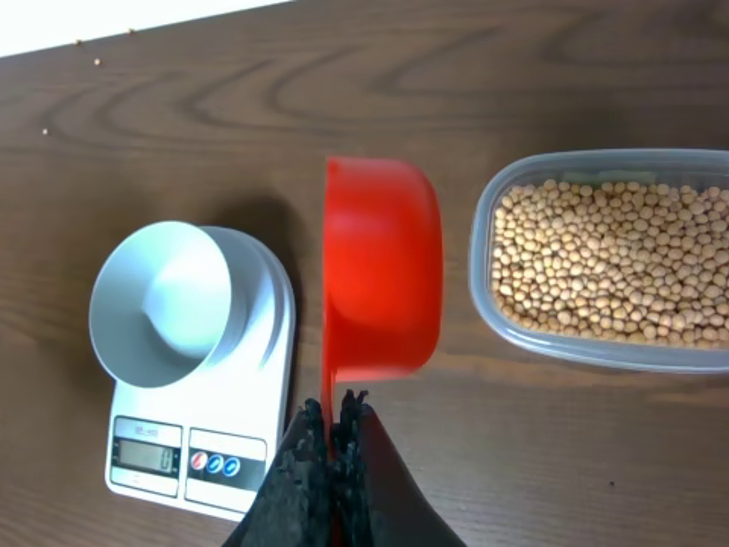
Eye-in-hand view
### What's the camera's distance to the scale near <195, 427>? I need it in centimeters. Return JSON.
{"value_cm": 38.1}

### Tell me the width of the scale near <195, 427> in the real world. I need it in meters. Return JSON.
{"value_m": 0.135}

